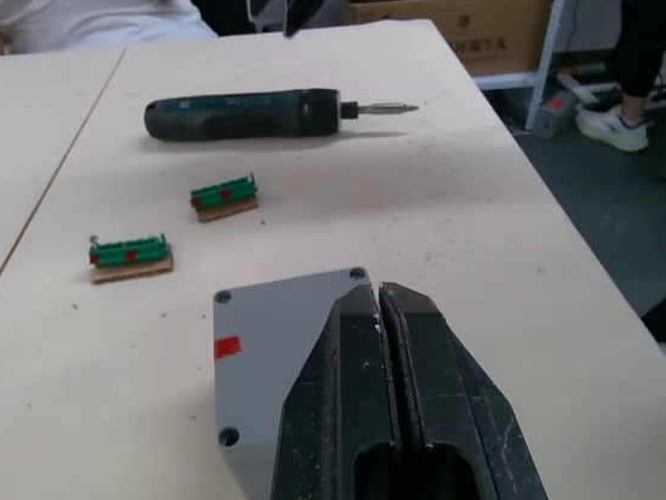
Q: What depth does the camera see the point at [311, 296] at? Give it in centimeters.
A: about 21.1 cm
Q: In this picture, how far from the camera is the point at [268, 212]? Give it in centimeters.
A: about 34.5 cm
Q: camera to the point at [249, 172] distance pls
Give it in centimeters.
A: about 38.2 cm
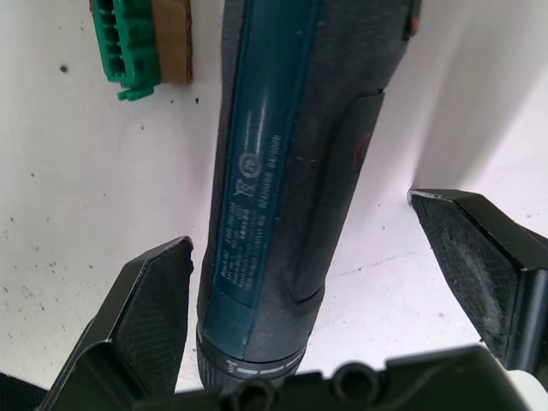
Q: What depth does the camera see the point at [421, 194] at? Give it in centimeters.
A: about 9.4 cm
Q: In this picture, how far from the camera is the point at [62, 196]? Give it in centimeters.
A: about 12.7 cm
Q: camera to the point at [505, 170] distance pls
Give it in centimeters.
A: about 8.9 cm
